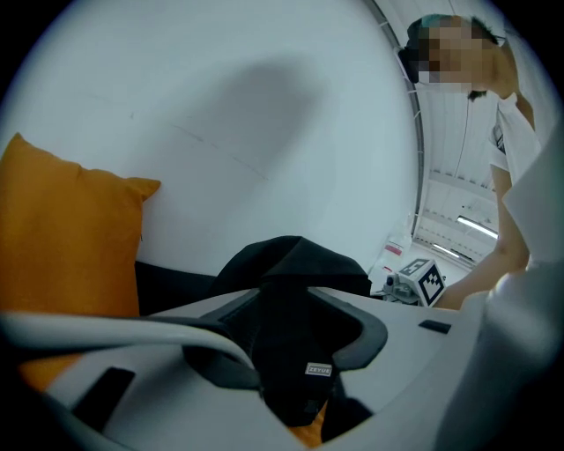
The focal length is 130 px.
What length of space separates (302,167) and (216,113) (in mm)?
258

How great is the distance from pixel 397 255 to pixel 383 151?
106.7cm

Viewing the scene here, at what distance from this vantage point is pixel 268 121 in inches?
10.53

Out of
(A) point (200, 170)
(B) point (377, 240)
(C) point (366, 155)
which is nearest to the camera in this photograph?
(A) point (200, 170)

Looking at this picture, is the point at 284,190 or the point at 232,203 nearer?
the point at 232,203

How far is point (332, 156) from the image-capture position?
0.417m

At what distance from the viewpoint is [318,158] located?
1.271 feet

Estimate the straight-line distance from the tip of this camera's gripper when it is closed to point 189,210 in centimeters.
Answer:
25.7

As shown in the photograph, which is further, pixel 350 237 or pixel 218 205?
pixel 350 237

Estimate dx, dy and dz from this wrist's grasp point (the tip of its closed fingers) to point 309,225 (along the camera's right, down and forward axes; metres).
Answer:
(0.084, -0.048, 0.354)

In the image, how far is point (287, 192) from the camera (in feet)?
1.207

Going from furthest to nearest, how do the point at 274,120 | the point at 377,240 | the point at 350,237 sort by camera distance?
the point at 377,240 > the point at 350,237 > the point at 274,120

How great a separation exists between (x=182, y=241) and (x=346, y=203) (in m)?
0.601

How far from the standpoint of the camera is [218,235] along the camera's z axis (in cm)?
29.9

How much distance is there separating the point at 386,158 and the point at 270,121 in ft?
2.737

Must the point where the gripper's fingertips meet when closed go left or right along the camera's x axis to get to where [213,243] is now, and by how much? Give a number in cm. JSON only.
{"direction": "left", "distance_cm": 17.7}

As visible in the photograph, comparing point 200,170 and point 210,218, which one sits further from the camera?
point 210,218

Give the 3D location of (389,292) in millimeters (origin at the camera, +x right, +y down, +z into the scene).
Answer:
(205, 134, 202)

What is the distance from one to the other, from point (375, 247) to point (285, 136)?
1.244m

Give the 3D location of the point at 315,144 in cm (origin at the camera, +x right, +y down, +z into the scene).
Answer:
(9.5, -24.4, 36.1)

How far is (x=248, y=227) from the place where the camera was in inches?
13.27

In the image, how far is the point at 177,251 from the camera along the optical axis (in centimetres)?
25.1

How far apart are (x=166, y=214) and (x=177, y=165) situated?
0.327 feet

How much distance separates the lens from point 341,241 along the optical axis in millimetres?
640

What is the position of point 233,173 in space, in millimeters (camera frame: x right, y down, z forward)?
(-109, -113, 271)

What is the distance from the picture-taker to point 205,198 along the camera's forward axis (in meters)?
0.255

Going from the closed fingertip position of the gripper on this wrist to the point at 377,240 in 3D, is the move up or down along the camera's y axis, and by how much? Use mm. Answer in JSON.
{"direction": "down", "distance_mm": 87}
